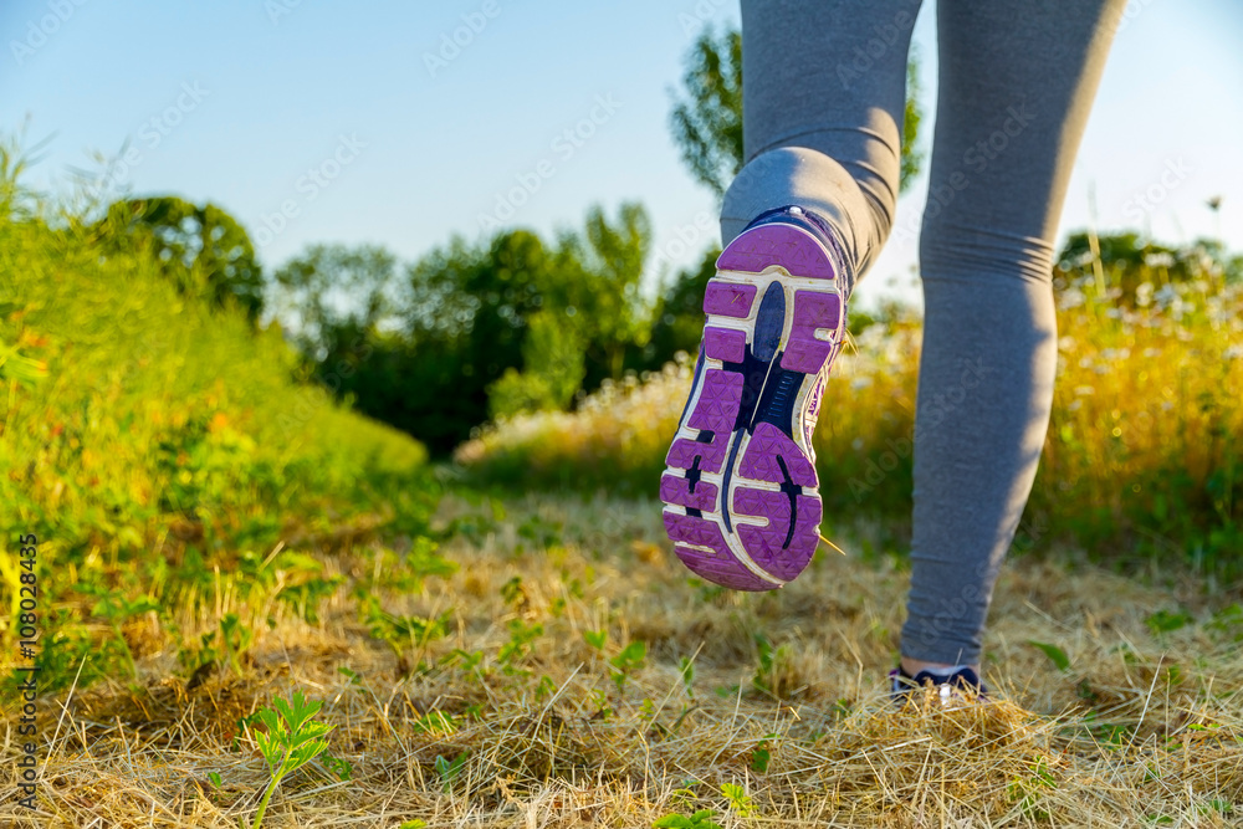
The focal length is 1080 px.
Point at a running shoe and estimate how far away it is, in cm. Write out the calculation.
Location: (757, 404)
Endpoints: (727, 587), (791, 206)
Apparent size = √((791 - 727)² + (587 - 206)²) = 386 px
Physical size ≈ 25.5 cm
Distance = focal length × physical size / apparent size = 1080 × 25.5 / 386 = 71.3 cm
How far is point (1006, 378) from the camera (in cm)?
88.8
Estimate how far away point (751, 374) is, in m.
0.720
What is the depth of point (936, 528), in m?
0.895
